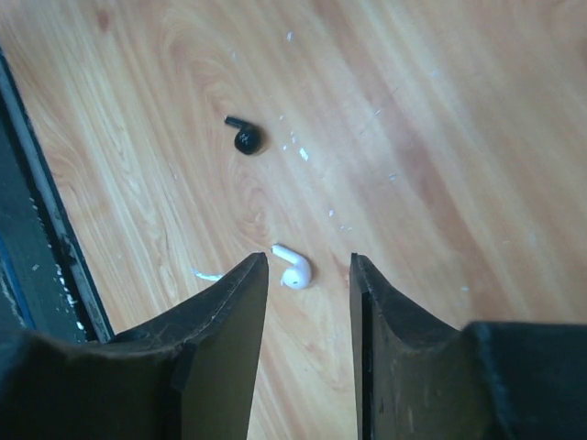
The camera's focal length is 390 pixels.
Estimate the distance between the camera and the black earbud @ (247, 137). Use m. Number only.

0.238

Give me the depth of pixel (88, 93). Use m. Number only.

0.316

What's the camera's distance to pixel (153, 88)? Use m. Number only.

0.284

camera to pixel (14, 149) distance pls
Use m. Number only.

0.369

Next: pixel (165, 296) or pixel (69, 325), which is closer to the camera?

pixel (165, 296)

Tell me the distance from the camera to pixel (49, 243). Use m. Number only.

0.353

Depth estimate for pixel (439, 224), please. Use m. Number only.

0.199

